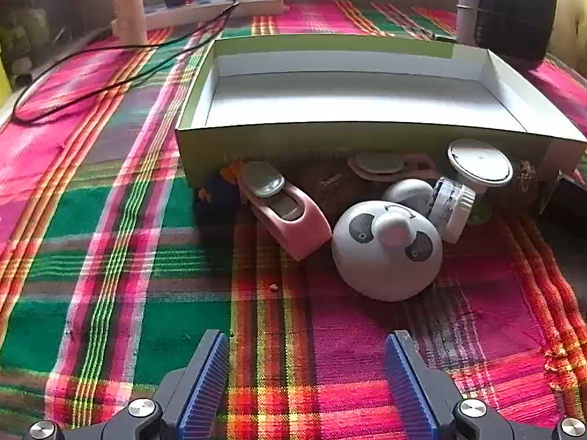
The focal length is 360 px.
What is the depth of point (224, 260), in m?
0.15
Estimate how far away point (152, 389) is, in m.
0.11
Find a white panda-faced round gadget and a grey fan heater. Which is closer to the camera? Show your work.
White panda-faced round gadget: at (388, 250), depth ≈ 13.2 cm
Grey fan heater: at (506, 7), depth ≈ 27.3 cm
Compare the depths: 13.2 < 27.3
Answer: white panda-faced round gadget
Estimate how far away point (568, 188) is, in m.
0.15
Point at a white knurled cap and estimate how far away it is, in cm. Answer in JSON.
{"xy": [461, 214], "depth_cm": 14.0}
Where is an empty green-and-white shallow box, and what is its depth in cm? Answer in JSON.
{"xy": [365, 132], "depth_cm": 15.8}
